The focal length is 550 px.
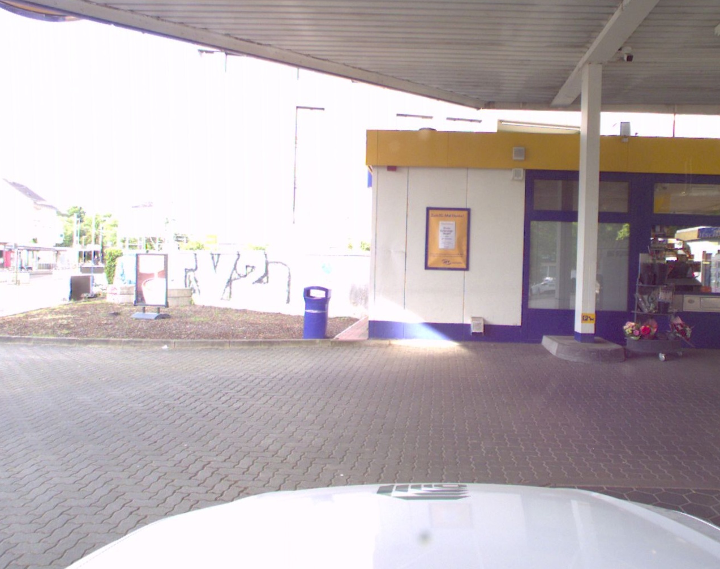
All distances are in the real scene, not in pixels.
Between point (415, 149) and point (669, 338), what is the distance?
497 centimetres

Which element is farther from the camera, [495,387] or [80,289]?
[80,289]

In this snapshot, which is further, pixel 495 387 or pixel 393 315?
pixel 393 315

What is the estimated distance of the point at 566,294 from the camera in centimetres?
906

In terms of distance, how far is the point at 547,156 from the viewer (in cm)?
886

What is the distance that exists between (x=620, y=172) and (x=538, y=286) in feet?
7.70

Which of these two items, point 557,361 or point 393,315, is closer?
point 557,361

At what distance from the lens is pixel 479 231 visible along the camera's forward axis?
9.15 m

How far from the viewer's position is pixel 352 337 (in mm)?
9503

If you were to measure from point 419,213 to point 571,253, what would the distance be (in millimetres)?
2700

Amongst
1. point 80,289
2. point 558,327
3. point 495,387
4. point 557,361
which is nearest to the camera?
point 495,387

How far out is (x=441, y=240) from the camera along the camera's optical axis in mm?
9218

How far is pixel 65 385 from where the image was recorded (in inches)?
295

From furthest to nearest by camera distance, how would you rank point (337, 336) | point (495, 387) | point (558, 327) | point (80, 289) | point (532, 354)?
point (80, 289) → point (337, 336) → point (558, 327) → point (532, 354) → point (495, 387)

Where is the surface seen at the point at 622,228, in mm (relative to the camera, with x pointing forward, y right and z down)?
(8896, 4476, -941)

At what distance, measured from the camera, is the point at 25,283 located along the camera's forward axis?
36.1 metres

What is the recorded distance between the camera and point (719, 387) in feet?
20.2

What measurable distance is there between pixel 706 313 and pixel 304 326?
306 inches

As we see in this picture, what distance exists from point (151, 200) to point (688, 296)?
1658 cm

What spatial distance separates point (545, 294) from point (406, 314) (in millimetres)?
2406

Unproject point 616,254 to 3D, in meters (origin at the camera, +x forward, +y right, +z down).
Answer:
(8.93, 4.38, -0.51)

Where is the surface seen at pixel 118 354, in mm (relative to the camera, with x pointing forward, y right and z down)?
(9607, -3945, 1133)

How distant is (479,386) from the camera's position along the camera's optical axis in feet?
21.2
